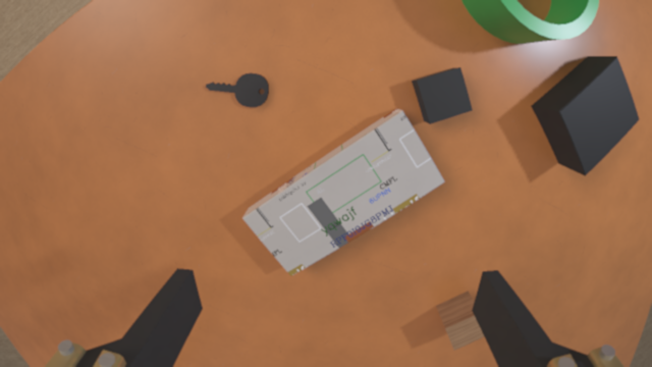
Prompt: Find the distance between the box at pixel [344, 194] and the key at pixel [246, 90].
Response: 9.6 cm

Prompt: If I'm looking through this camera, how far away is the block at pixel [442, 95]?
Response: 19.9 cm

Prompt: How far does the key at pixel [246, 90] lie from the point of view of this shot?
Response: 21.3 cm

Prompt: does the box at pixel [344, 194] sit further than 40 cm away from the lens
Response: No

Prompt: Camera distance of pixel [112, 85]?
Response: 21.4 cm

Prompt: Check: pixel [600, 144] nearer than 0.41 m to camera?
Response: Yes

